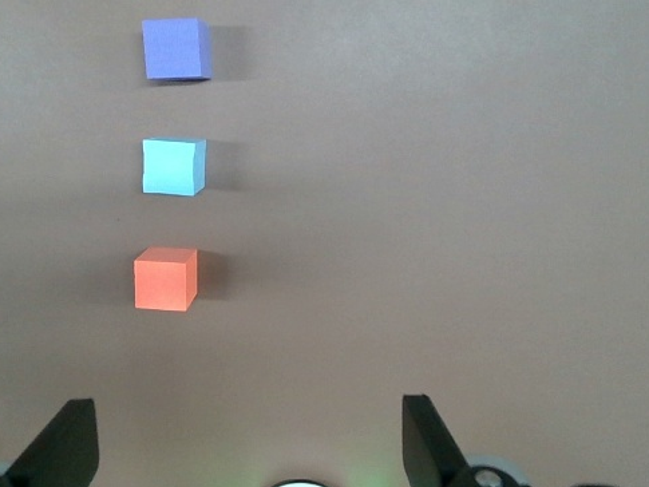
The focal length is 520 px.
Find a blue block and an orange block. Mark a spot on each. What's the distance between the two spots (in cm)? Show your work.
Blue block: pixel (175, 40), depth ≈ 54.5 cm
Orange block: pixel (166, 270), depth ≈ 60.7 cm
Difference across the image ≈ 25.0 cm
Depth difference = 60.7 - 54.5 = 6.2 cm
Distance = sqrt(difference across the image^2 + depth difference^2) = sqrt(25.0^2 + 6.2^2) = 25.8 cm
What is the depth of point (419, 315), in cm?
66.2
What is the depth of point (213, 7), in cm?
59.1
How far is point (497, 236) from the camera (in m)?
0.631
